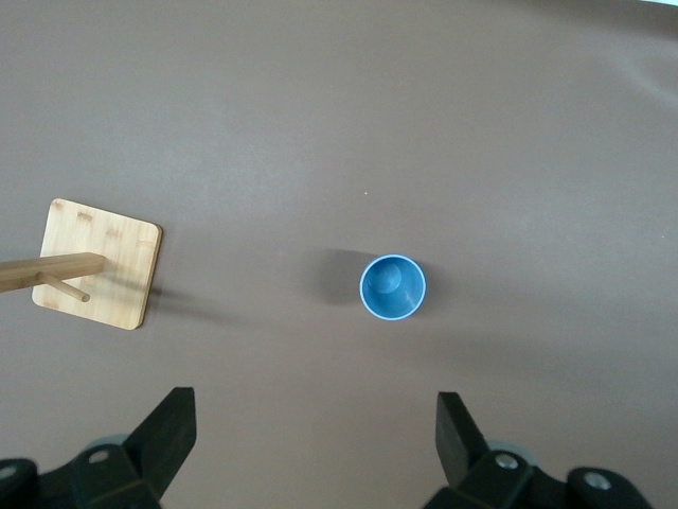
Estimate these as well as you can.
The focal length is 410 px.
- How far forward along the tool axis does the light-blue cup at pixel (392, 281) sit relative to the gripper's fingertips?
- 43 cm
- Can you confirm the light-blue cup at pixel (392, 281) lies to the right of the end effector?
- Yep
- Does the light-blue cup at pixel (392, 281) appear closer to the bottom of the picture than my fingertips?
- Nope
